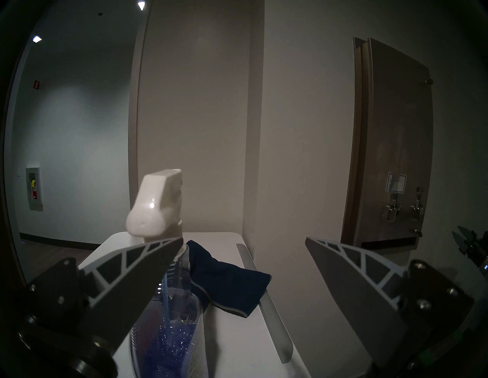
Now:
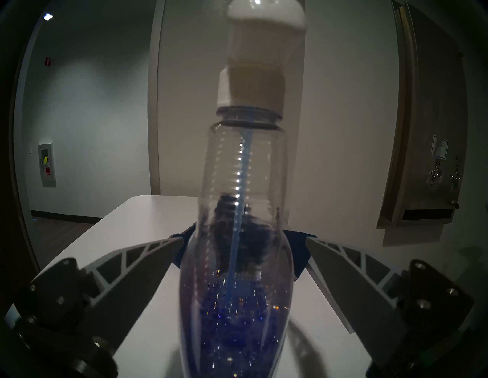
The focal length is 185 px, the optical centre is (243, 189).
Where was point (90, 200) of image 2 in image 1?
[75, 225]
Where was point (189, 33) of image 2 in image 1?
[165, 81]
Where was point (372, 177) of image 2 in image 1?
[329, 213]
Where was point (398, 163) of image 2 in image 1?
[353, 199]
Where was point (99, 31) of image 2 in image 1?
[87, 58]
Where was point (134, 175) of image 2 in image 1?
[119, 201]
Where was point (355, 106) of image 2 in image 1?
[308, 153]
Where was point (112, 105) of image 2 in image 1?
[98, 131]
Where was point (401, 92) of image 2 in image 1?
[355, 135]
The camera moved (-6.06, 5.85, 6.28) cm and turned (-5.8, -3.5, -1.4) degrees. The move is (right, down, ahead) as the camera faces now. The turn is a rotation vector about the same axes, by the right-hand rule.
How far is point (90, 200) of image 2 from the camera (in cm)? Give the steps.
In image 1: (75, 225)
Lens distortion: too large to triangulate
Depth by eye: about 233.2 cm
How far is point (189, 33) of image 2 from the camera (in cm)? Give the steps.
In image 1: (165, 81)
Lens distortion: too large to triangulate
Depth by eye: about 57.5 cm
